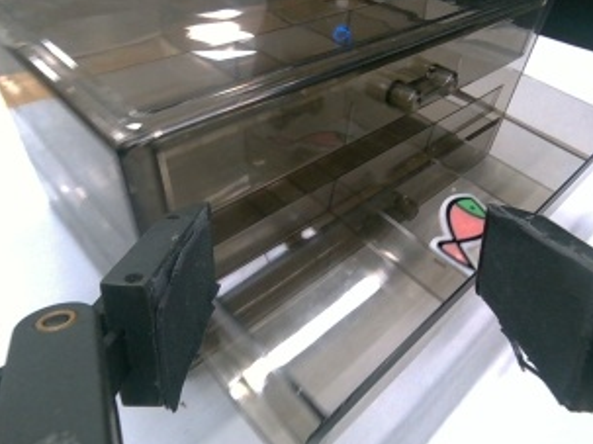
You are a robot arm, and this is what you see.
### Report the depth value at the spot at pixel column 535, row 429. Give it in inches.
About 6.1 inches

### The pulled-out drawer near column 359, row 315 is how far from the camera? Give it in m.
About 0.187 metres

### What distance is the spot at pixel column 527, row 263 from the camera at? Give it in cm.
About 8.3 centimetres

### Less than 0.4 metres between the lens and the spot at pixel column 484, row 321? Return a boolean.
True

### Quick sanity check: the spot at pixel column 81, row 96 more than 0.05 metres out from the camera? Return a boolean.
True

